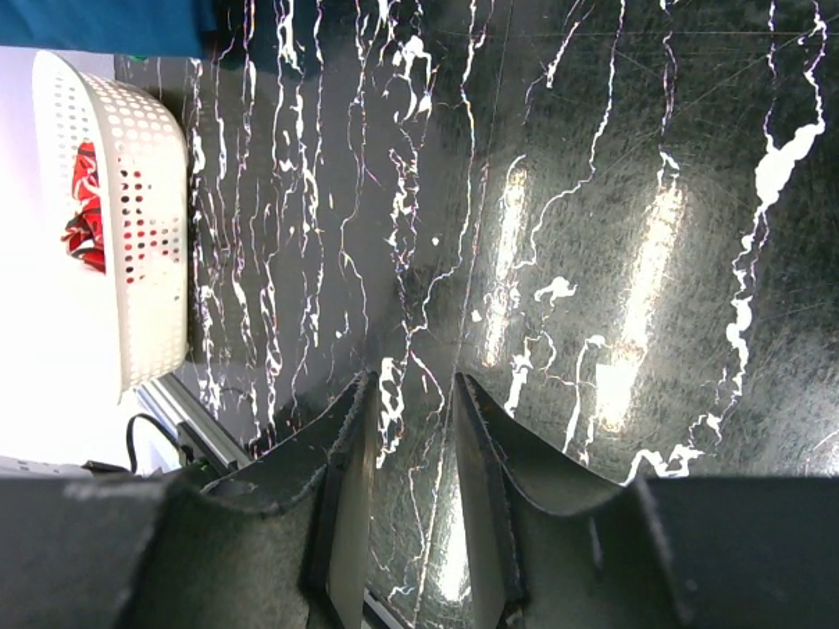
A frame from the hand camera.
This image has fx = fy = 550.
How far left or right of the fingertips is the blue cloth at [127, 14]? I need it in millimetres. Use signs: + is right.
-221

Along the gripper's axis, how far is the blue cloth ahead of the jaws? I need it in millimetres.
358

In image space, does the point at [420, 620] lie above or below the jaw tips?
below

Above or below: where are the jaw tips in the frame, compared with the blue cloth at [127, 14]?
below

